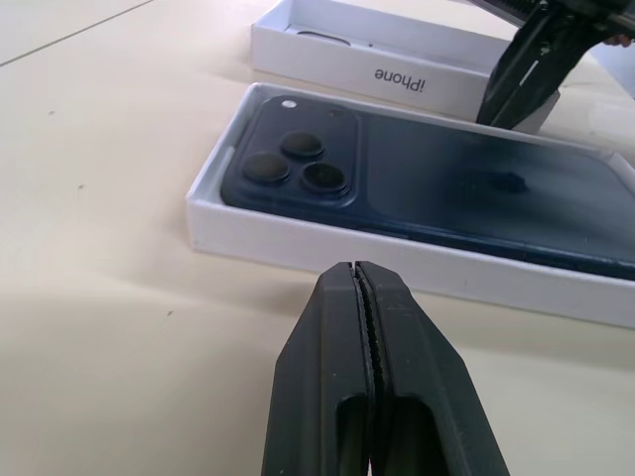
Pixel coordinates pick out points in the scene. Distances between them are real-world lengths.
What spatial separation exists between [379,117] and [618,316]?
116 mm

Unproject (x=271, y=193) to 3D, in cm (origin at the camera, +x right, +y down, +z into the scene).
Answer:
(-1.4, -1.4, 11.9)

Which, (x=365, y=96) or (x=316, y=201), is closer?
(x=316, y=201)

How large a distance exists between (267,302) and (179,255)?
33 mm

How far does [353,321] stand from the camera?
68mm

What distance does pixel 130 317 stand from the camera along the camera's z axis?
106mm

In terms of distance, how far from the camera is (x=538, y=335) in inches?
4.83

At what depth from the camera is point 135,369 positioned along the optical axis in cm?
9.7

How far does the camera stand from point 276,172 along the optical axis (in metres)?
0.13

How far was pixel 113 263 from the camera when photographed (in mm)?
118

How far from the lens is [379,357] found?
0.06 meters

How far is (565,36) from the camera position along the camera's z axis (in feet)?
0.59

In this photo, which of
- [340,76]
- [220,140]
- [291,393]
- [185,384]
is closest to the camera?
[291,393]

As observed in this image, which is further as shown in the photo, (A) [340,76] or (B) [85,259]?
(A) [340,76]

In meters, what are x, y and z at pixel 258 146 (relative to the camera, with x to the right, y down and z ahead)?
(-0.021, -0.033, 0.138)

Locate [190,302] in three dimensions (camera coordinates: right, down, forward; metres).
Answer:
(-0.037, 0.018, 0.113)

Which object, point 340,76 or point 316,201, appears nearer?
point 316,201

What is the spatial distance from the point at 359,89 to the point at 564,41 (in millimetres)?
106

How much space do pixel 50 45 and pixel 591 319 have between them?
295mm

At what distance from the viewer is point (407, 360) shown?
6.1 cm

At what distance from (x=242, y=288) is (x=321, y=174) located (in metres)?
0.04

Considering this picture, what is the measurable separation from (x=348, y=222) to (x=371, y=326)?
0.05 meters

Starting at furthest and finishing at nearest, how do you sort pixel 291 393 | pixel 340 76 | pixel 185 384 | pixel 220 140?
pixel 340 76
pixel 220 140
pixel 185 384
pixel 291 393
